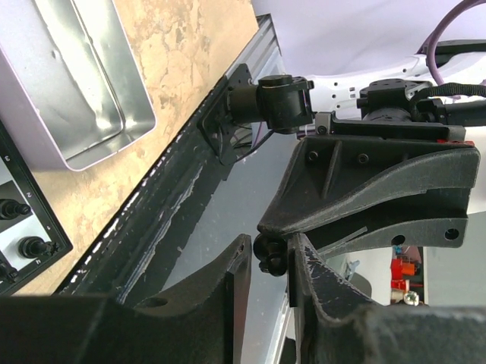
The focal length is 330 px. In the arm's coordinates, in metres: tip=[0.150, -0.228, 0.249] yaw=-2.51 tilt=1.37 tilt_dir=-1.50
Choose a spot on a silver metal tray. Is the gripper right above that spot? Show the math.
Silver metal tray: pixel (64, 45)
Going straight down, the gripper lands at: (274, 240)
Offset right in the image ~ 0.048 m, after correcting for the viewing angle (in raw pixels, the point is left of the landing spot)
Offset up in the image ~ 0.174 m
Image right, in the arm's axes = (cos(yaw), sin(yaw)) = (cos(-2.51), sin(-2.51)) = (-0.807, -0.590)
Image up, in the arm's axes = (-sin(yaw), cos(yaw)) = (0.590, -0.807)
Move = offset right * image right + offset up * image up = 0.048 * (-0.807, -0.590) + 0.174 * (0.590, -0.807) = (0.064, -0.169) m
Target = tip + move = (0.150, -0.228) + (0.064, -0.169) = (0.214, -0.397) m
Length of the move = sqrt(0.064**2 + (-0.169)**2) = 0.181 m
Lined up (within 0.02 m)? 0.181 >= 0.02, so no
